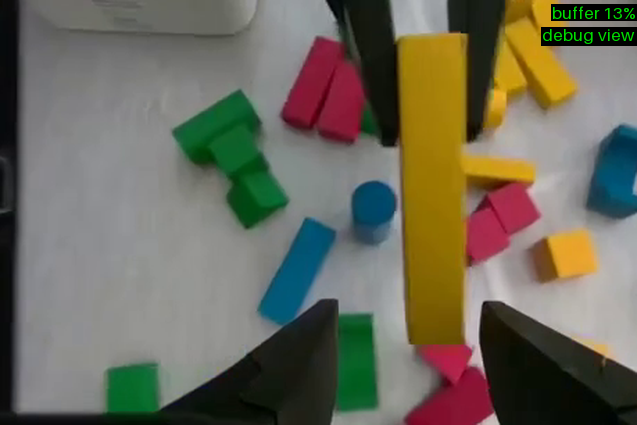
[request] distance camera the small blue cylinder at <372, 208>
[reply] 0.281 meters.
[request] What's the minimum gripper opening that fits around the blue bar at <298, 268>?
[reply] 0.025 meters.
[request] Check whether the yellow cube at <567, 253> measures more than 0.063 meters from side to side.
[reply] No.
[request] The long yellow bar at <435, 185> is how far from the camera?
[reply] 0.114 meters.
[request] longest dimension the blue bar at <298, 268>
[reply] 0.076 meters.
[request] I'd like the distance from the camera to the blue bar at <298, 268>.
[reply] 0.319 meters.
